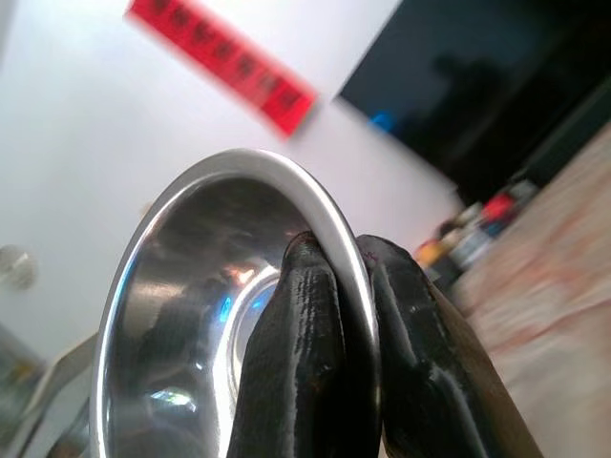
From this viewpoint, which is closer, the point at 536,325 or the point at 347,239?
the point at 347,239

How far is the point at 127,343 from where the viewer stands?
148mm

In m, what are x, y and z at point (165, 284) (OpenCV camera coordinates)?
(-0.056, 0.025, 0.155)

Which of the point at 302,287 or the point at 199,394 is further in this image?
the point at 199,394

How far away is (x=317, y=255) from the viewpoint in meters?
0.078

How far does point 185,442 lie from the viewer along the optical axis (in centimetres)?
14.1

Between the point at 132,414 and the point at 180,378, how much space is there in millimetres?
21

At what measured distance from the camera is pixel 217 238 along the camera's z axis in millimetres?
148

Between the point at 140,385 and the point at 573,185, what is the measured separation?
0.976m

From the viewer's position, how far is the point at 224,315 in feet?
0.528

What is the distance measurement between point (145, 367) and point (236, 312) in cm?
4.0

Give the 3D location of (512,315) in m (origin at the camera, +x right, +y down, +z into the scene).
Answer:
(0.328, 0.145, 0.595)

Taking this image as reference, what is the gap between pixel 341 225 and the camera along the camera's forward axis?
8.0 cm

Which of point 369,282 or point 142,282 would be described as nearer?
point 369,282

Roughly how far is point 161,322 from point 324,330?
0.116 metres

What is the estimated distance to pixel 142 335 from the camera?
0.151 m

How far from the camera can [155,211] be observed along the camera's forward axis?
14.4 cm

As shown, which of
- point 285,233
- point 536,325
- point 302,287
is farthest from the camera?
point 536,325

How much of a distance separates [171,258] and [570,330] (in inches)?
19.28

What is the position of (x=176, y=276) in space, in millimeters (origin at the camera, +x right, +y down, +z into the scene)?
(-52, 21, 155)

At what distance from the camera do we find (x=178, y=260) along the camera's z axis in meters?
0.153

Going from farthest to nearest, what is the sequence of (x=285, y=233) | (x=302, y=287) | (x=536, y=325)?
(x=536, y=325), (x=285, y=233), (x=302, y=287)

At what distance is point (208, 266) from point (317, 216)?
0.085 meters
